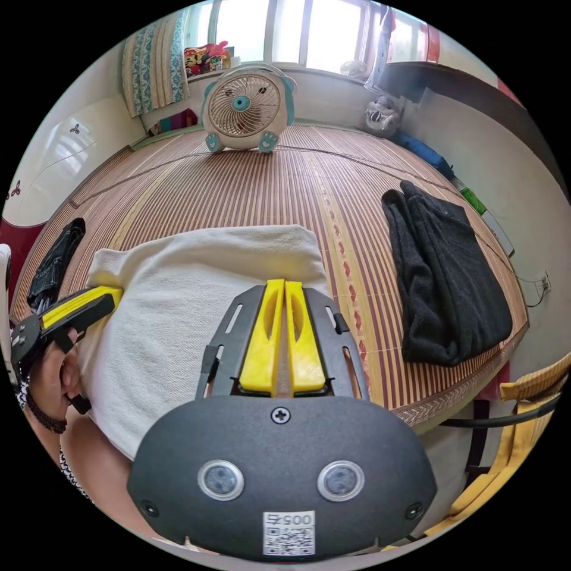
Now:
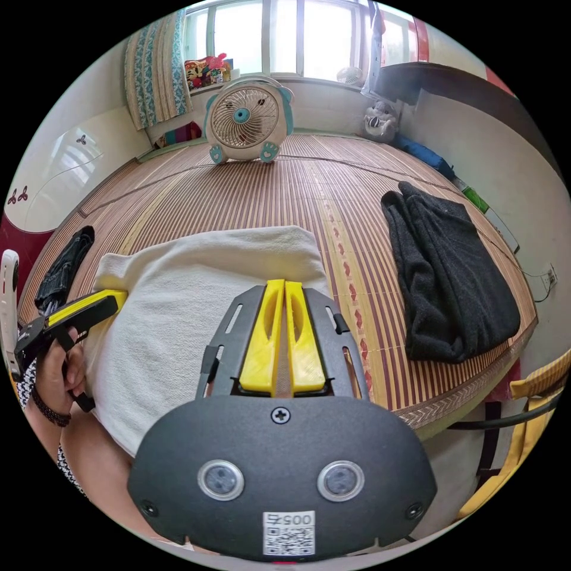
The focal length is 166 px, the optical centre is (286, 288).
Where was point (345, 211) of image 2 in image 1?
[345, 208]
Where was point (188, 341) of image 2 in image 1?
[187, 342]
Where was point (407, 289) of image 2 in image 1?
[405, 292]
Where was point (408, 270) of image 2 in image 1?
[408, 272]
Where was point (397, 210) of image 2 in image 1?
[398, 210]
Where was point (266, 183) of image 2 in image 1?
[264, 174]
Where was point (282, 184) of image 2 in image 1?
[281, 176]
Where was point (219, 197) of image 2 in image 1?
[215, 188]
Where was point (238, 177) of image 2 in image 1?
[235, 167]
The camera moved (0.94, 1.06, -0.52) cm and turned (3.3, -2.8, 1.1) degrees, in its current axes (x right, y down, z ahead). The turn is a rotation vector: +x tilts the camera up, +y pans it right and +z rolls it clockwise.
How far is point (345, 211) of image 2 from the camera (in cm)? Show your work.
Same point in image 1: (345, 208)
Lens distortion: too large to triangulate
Depth by eye ≈ 28.2 cm
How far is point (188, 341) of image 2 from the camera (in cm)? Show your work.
Same point in image 1: (187, 342)
Lens distortion: too large to triangulate
Depth by eye ≈ 14.5 cm
